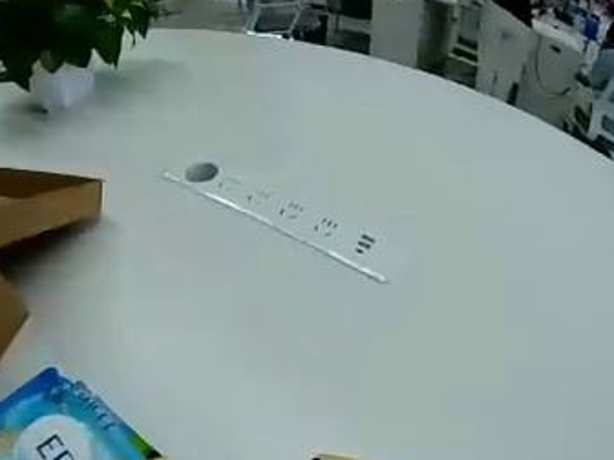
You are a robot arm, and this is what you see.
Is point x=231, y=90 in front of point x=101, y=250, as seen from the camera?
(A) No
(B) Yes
A

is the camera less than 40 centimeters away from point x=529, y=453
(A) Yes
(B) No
A

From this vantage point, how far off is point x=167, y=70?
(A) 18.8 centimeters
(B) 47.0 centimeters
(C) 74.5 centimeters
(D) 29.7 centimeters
C

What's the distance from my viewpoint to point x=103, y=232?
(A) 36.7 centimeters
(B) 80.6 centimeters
A

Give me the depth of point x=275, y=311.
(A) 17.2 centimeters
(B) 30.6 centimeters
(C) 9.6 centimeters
B

